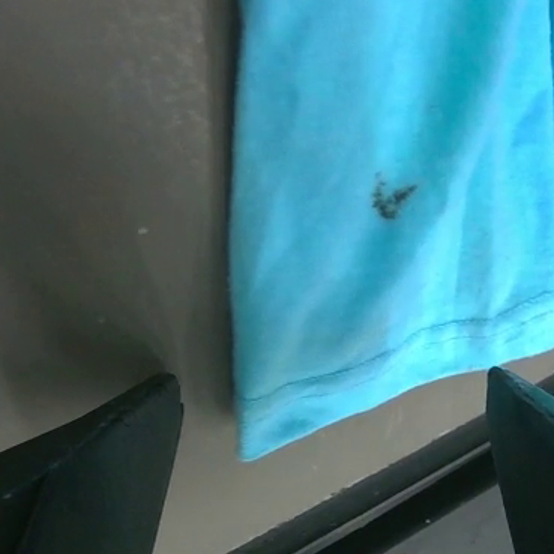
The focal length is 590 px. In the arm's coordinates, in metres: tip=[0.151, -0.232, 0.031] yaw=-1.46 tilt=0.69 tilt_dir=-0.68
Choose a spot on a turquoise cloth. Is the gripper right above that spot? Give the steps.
Turquoise cloth: pixel (484, 131)
Spot straight below the gripper: (312, 369)
Error right in the image ≈ 0.049 m
Error up in the image ≈ 0.058 m
Image right, in the arm's axes = (cos(yaw), sin(yaw)) = (cos(-1.46), sin(-1.46)) = (0.111, -0.994)
Image up, in the arm's axes = (-sin(yaw), cos(yaw)) = (0.994, 0.111)
Move = error right × image right + error up × image up = 0.049 × (0.111, -0.994) + 0.058 × (0.994, 0.111) = (0.063, -0.042) m
Target = tip + move = (0.151, -0.232) + (0.063, -0.042) = (0.214, -0.274) m
Distance to move = √(0.063² + (-0.042)²) = 0.076 m
Lined up (within 0.02 m)? 0.076 ≥ 0.02, so no
